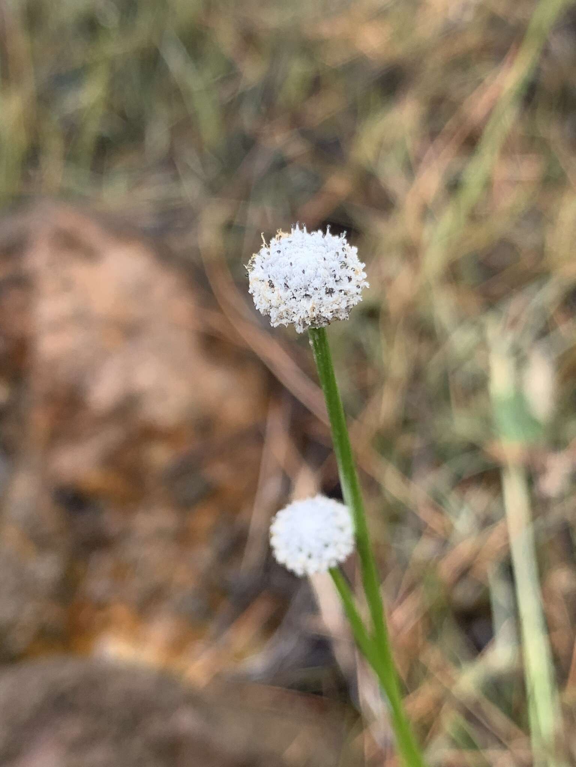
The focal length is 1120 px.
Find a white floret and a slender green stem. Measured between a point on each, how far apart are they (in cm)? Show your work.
White floret: at (306, 279), depth ~ 9.1 cm
Slender green stem: at (348, 479), depth ~ 10.4 cm
Offset across the image ~ 1.8 cm
Depth offset = 10.4 - 9.1 = 1.3 cm
Total distance = sqrt(offset across the image**2 + depth offset**2) = sqrt(1.8**2 + 1.3**2) = 2.2 cm
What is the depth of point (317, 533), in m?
0.106
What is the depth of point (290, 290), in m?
0.092
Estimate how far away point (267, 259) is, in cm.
9.5
